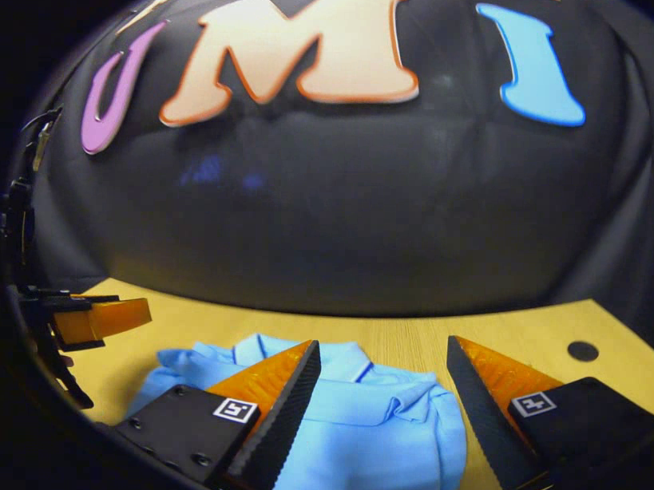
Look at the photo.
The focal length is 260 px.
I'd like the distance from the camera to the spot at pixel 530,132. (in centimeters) 24 cm.
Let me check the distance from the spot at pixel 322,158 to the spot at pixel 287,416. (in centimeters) 28 cm.
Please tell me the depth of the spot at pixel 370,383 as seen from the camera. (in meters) 0.23 m.
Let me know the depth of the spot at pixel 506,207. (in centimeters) 28 cm.
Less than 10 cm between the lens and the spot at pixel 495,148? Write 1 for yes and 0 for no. 0
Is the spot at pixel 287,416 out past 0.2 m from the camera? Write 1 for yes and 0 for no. 0
